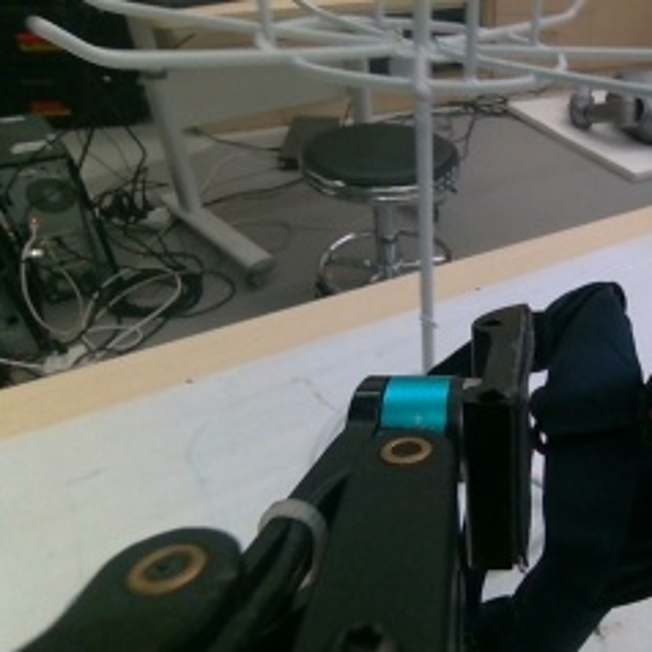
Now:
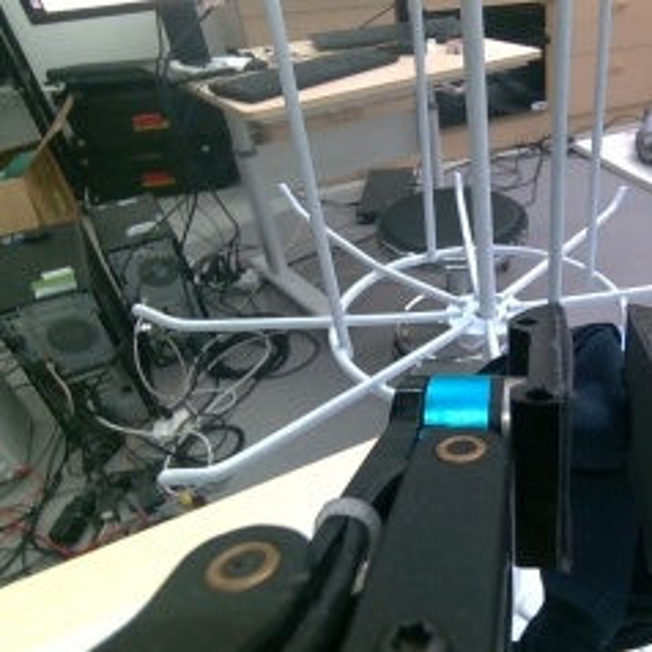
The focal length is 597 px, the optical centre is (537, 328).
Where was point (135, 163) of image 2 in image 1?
[21, 87]
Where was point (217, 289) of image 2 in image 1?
[121, 225]
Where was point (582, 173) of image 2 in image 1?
[514, 133]
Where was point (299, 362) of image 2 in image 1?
[213, 303]
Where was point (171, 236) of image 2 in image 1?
[66, 158]
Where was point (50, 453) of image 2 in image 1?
out of view
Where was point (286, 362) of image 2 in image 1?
[198, 303]
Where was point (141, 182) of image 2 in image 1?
[28, 109]
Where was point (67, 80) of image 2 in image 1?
out of view
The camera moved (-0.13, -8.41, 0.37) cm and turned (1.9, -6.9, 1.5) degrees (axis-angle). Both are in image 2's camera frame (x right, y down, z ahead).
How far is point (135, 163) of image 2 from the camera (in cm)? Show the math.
Match in image 1: (21, 87)
Lens distortion: small
Without the rotation = (21, 87) rotated by (-1.9, 6.9, -1.5) degrees = (135, 141)
Parallax in y = 141 - 163 = -22 px
Pixels from centre = 141 - 328 = -187 px
Depth = (focal length * move down - pixels from centre * move ahead) / parallax = (597 * (-8.41) - (-187) * 0.37) / (-22) = (-5020.77 - (-69.19)) / (-22) = -4951.58 / (-22) = 225.1 cm
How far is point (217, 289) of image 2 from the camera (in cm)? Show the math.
Match in image 1: (121, 225)
Lens distortion: small
Without the rotation = (121, 225) rotated by (-1.9, 6.9, -1.5) degrees = (220, 261)
Parallax in y = 261 - 289 = -28 px
Pixels from centre = 261 - 328 = -67 px
Depth = (focal length * move down - pixels from centre * move ahead) / parallax = (597 * (-8.41) - (-67) * 0.37) / (-28) = (-5020.77 - (-24.79)) / (-28) = -4995.98 / (-28) = 178.4 cm
